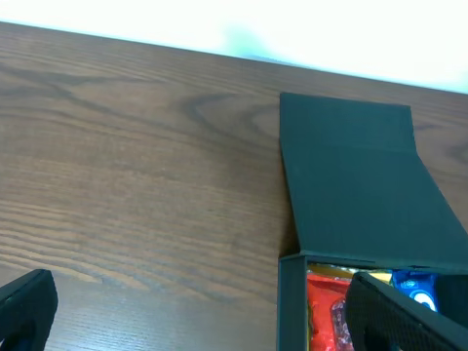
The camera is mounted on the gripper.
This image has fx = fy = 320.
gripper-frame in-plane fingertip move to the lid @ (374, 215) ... 206mm to the right, 132mm down
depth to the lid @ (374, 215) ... 368mm
